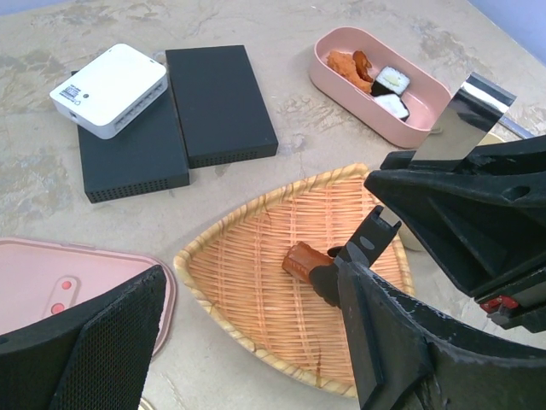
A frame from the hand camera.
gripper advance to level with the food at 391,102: 32.5 centimetres
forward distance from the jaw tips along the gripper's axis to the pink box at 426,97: 35.8 centimetres
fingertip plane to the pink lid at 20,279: 8.6 centimetres
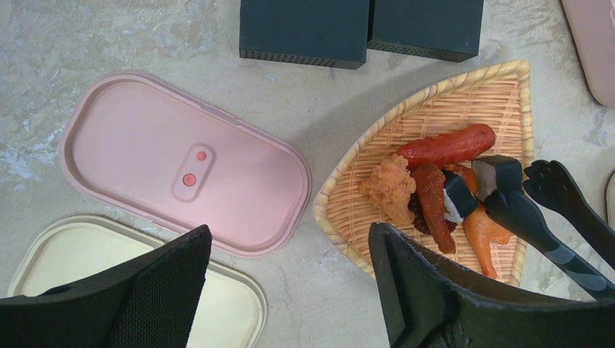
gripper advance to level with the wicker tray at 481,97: 15.1 centimetres
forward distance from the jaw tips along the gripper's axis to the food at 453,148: 11.0 centimetres
